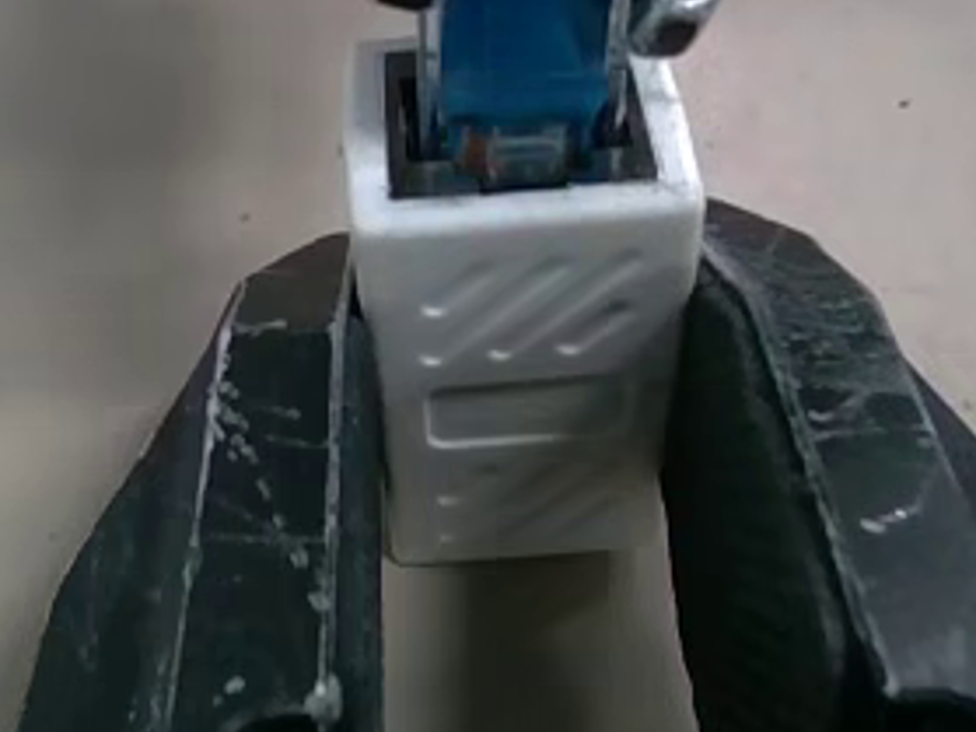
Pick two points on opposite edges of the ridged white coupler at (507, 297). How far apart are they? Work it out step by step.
Physical span ≈ 2.0 cm
Edges: (362, 303), (690, 290)
Span in the image = √((690 - 362)² + (303 - 290)²) = 328 px
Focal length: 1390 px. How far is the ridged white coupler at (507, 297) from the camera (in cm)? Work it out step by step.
Distance from the camera = focal length · physical span / span in the image = 1390 · 2.0 / 328 = 8.5 cm
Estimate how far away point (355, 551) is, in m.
0.066
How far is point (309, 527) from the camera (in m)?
0.066
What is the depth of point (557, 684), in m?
0.089
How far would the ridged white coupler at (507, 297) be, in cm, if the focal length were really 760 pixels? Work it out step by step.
Distance from the camera = focal length · physical span / span in the image = 760 · 2.0 / 328 = 4.6 cm
